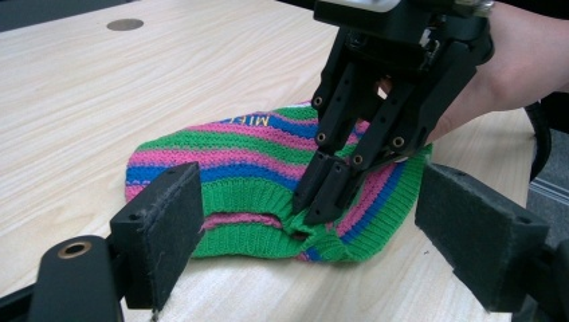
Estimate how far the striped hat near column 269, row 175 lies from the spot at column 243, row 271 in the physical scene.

They're about 0.060 m apart.

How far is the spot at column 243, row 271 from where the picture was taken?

Depth: 0.168 m.

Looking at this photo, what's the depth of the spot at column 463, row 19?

Around 0.126 m.

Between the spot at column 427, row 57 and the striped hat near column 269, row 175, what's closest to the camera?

The spot at column 427, row 57 is in front.

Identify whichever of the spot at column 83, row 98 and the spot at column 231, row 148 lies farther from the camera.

My answer is the spot at column 83, row 98.

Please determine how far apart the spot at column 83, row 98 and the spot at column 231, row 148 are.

The distance is about 0.190 m.

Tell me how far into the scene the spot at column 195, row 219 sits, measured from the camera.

It's roughly 0.091 m from the lens.

